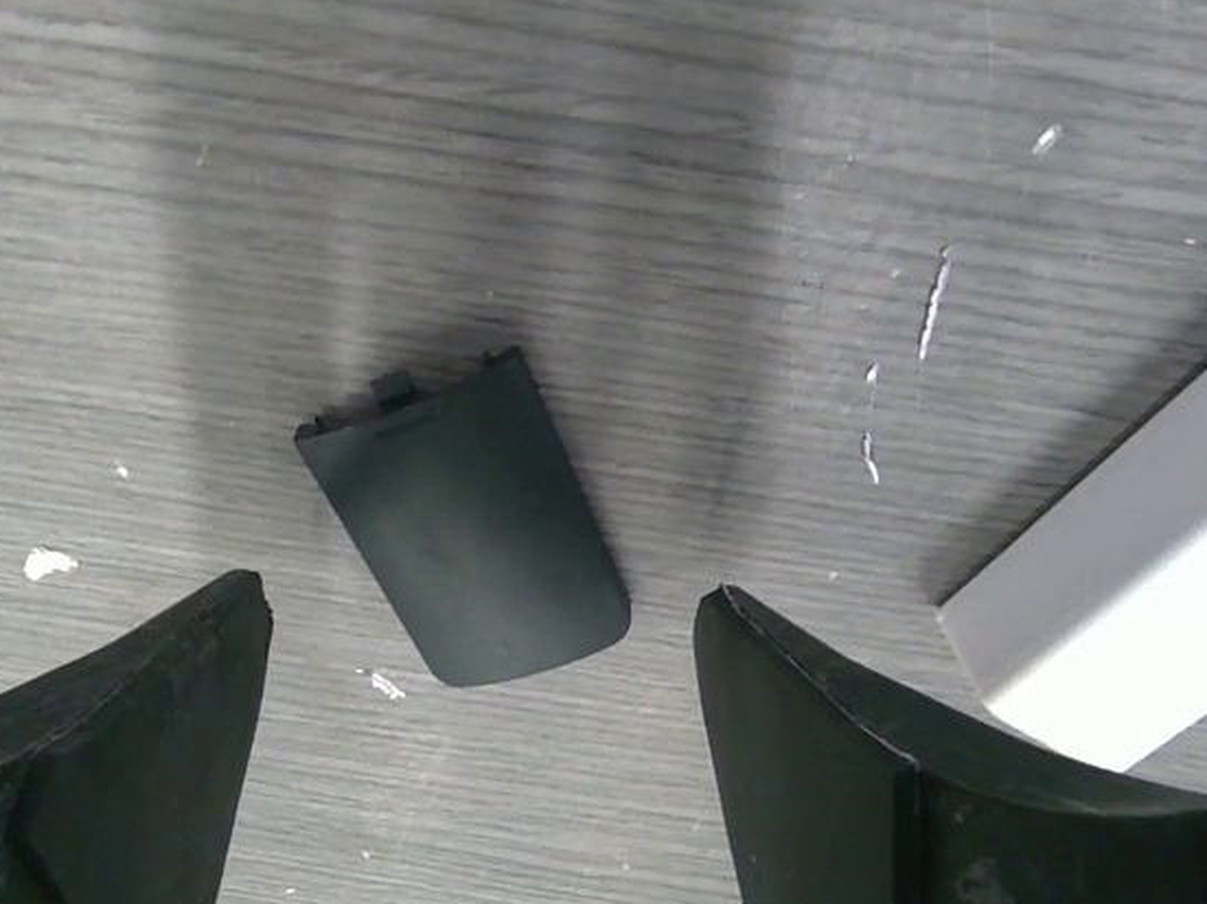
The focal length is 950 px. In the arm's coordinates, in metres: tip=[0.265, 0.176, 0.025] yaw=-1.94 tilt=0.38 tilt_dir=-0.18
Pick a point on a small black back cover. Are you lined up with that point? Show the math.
Small black back cover: pixel (443, 476)
Spot straight below the gripper: (484, 556)
Error right in the image ≈ -0.007 m
Error up in the image ≈ 0.015 m
Image right, in the arm's axes = (cos(yaw), sin(yaw)) = (cos(-1.94), sin(-1.94)) = (-0.361, -0.933)
Image up, in the arm's axes = (-sin(yaw), cos(yaw)) = (0.933, -0.361)
Move = error right · image right + error up · image up = -0.007 · (-0.361, -0.933) + 0.015 · (0.933, -0.361) = (0.017, 0.001) m
Goal = tip + move = (0.265, 0.176) + (0.017, 0.001) = (0.282, 0.177) m
Length of the move = √(0.017² + 0.001²) = 0.017 m
Lined up (within 0.02 m)? 0.017 < 0.02, so yes
